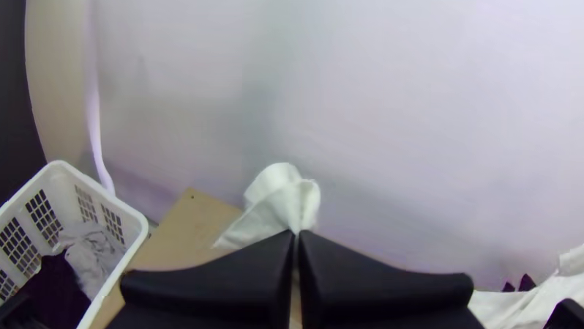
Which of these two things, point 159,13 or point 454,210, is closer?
point 159,13

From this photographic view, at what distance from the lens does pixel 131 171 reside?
691 mm

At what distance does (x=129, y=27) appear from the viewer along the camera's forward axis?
44.1 cm

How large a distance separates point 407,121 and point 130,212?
632 millimetres

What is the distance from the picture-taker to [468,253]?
60.7cm

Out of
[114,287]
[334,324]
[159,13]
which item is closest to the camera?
[334,324]

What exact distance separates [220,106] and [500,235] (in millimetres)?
860

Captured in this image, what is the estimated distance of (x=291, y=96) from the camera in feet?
1.61

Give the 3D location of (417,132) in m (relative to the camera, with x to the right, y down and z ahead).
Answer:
(0.258, -0.066, 0.472)

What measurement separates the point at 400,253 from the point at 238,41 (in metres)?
0.68

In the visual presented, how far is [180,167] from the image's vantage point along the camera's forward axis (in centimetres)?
64.2

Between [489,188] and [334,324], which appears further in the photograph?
[489,188]

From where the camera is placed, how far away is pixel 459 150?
0.47 metres

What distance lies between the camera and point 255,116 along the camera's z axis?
52.9cm

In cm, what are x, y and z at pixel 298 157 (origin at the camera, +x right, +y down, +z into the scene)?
(1.5, -1.5, 56.2)

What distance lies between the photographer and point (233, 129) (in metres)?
0.55

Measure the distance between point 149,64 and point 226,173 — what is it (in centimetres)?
33.5

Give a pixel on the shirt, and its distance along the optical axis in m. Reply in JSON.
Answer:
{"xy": [283, 198], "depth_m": 0.122}
